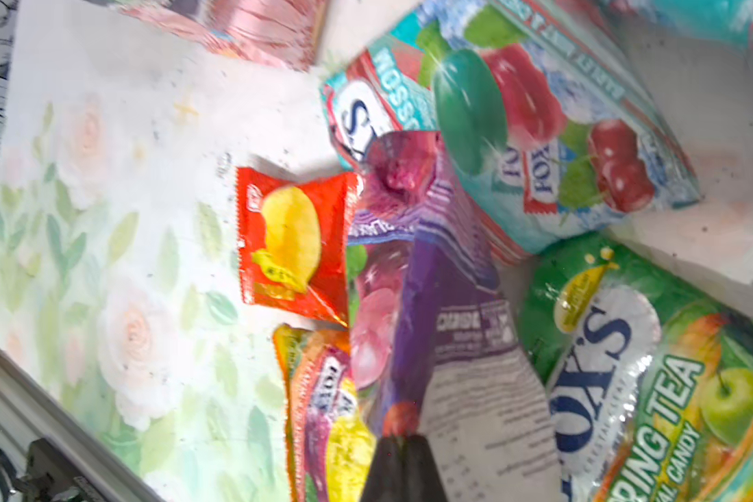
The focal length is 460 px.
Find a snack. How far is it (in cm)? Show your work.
Pixel: (503, 67)
Endpoints: (427, 0), (558, 240)
Size in the image = √((558 − 427)² + (240 − 0)²) = 273 px
True size ≈ 11.5 cm
Depth = focal length × true size ÷ size in the image = 460 × 11.5 ÷ 273 = 19.4 cm
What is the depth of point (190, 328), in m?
0.33
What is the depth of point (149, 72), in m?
0.37
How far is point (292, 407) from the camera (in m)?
0.24
